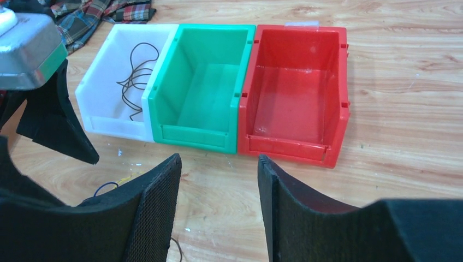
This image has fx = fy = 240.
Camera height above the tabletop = 31.3cm.
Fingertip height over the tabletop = 17.4cm.
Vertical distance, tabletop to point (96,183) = 0.0cm.
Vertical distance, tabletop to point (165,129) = 4.6cm.
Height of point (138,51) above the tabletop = 3.0cm.
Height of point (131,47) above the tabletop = 4.0cm.
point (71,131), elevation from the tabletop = 13.9cm.
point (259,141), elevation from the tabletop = 4.4cm.
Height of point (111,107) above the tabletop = 1.6cm.
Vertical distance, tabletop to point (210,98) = 0.0cm.
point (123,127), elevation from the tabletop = 4.1cm.
